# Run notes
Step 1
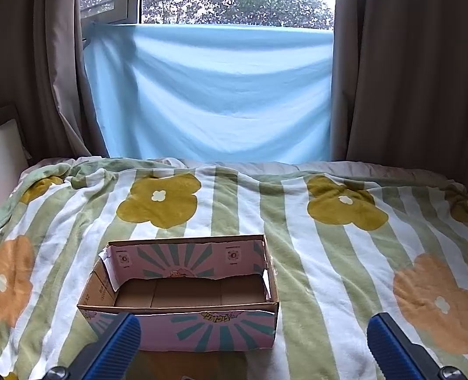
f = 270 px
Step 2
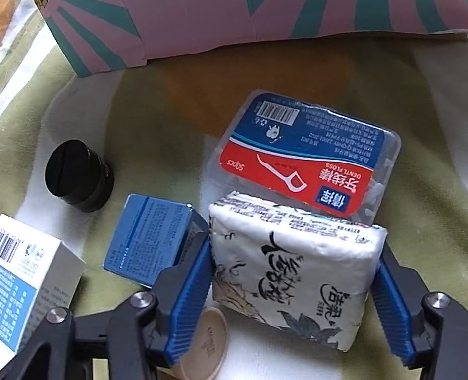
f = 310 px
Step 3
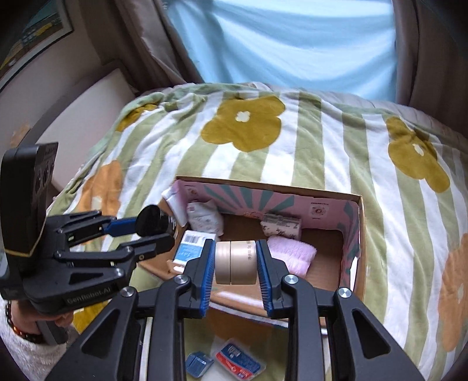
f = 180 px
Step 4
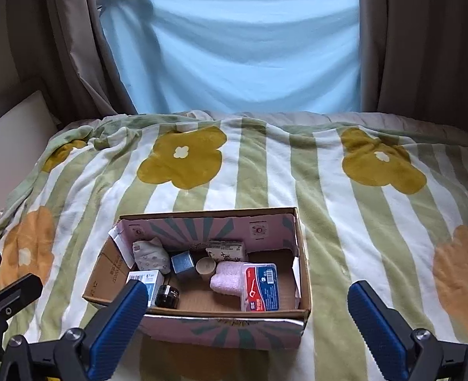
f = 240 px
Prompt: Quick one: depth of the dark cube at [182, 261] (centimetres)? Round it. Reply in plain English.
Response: It's 36 centimeters away.

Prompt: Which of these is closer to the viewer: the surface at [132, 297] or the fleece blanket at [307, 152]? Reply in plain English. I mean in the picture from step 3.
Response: Closer: the surface at [132, 297]

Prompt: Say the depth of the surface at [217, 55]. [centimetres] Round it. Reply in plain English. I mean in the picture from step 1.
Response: Depth: 95 centimeters.

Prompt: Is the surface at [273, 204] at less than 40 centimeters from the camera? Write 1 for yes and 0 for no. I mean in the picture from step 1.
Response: 0

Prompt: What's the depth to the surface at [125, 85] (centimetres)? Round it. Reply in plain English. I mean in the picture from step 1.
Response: Maybe 101 centimeters.

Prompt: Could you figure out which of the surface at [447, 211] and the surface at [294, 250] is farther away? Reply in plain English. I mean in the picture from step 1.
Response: the surface at [447, 211]

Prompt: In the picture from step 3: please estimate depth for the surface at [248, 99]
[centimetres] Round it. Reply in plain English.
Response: About 50 centimeters from the camera.

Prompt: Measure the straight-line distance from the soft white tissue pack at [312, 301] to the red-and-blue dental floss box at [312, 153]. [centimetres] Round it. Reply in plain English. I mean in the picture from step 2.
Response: Straight line: 6 centimeters.

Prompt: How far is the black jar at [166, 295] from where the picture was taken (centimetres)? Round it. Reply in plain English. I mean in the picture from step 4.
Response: 32 centimeters.

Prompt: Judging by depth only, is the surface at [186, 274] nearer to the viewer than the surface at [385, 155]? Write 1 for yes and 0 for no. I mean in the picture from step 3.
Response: 1

